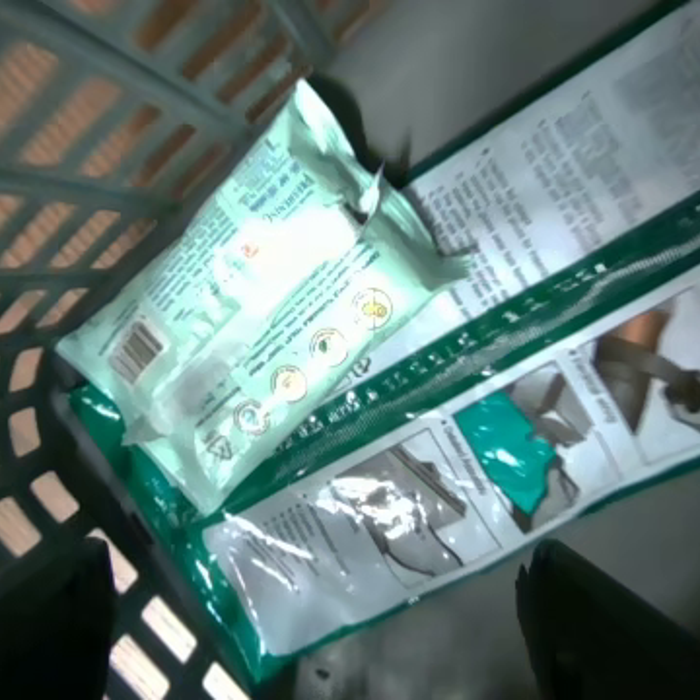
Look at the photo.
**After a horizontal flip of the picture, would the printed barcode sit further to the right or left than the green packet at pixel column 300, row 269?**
right

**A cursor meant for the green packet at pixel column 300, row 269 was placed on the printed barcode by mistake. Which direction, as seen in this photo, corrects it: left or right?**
right

